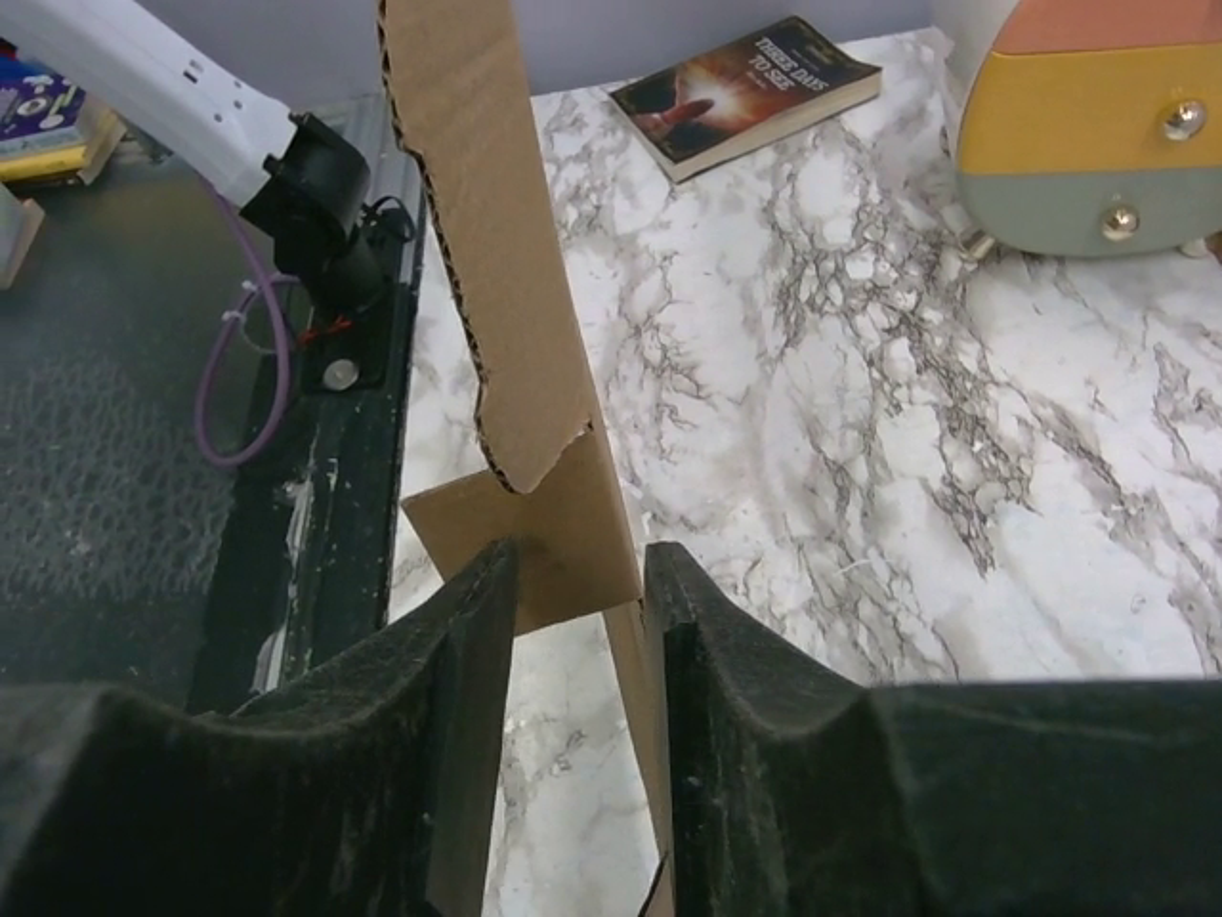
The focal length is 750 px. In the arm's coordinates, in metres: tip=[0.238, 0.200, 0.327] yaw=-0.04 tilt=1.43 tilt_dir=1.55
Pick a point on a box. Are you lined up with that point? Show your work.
Box: pixel (489, 507)
Where the gripper would land, going straight down: (580, 554)
Offset right in the picture ≈ -0.015 m
Offset up in the picture ≈ 0.005 m
Picture right, in the arm's axes = (cos(yaw), sin(yaw)) = (cos(-0.04), sin(-0.04)) = (0.999, -0.040)
Picture up, in the arm's axes = (-sin(yaw), cos(yaw)) = (0.040, 0.999)
Move = offset right × picture right + offset up × picture up = -0.015 × (0.999, -0.040) + 0.005 × (0.040, 0.999) = (-0.015, 0.006) m
Goal = tip + move = (0.238, 0.200) + (-0.015, 0.006) = (0.223, 0.206) m
Length of the move = √((-0.015)² + 0.006²) = 0.016 m
Lined up (within 0.02 m)? 0.016 < 0.02, so yes
